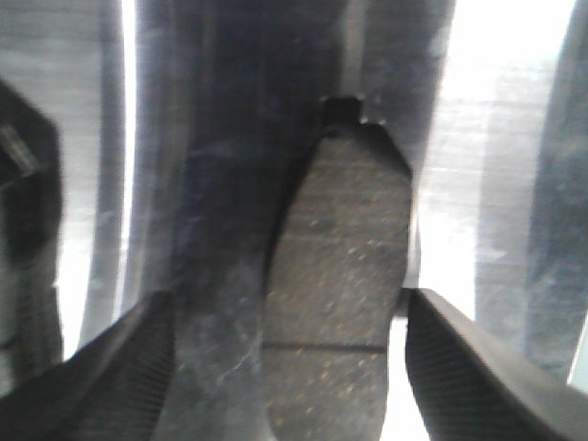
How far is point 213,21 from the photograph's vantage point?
0.115 m

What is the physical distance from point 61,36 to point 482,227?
0.118 meters

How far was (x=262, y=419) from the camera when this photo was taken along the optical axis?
153 millimetres

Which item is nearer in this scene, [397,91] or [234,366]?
[397,91]

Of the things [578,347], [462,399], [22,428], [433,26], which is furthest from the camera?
[578,347]

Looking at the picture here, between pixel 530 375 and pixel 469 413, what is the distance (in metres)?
0.013

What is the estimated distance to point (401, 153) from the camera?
0.121 metres

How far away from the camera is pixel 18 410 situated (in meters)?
0.069

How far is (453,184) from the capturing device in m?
0.124

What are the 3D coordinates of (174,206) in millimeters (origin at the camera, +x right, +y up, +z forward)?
(-33, 4, 131)

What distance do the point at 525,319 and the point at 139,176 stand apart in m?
0.114

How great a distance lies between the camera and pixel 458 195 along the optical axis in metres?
0.125

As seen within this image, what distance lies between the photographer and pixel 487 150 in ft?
0.399

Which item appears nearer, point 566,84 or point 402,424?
point 566,84

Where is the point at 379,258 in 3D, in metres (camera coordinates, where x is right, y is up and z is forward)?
(0.022, -0.010, 0.121)

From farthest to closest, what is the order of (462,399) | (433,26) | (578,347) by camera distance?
(578,347)
(433,26)
(462,399)

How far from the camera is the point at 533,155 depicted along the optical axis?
0.399ft

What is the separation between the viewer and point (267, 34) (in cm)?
11.5

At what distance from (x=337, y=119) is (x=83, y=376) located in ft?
0.255

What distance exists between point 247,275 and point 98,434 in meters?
0.066

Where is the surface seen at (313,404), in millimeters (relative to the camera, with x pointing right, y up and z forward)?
(5, -51, 134)

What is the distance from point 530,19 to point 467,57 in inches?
0.63

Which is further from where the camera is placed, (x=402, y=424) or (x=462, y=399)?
(x=402, y=424)
